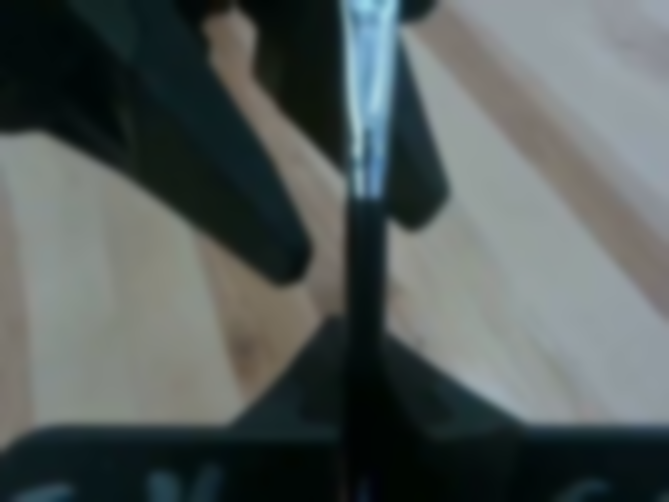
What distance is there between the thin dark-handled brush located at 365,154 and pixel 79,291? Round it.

0.20 m

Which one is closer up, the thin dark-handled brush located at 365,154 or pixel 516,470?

pixel 516,470

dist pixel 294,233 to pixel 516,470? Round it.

0.04 m

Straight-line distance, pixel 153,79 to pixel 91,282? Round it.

0.19 m

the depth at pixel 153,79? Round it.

0.06 m

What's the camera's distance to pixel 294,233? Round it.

0.06 m

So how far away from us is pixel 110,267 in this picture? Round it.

0.22 m

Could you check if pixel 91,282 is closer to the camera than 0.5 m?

yes

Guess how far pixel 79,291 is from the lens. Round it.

0.22 m

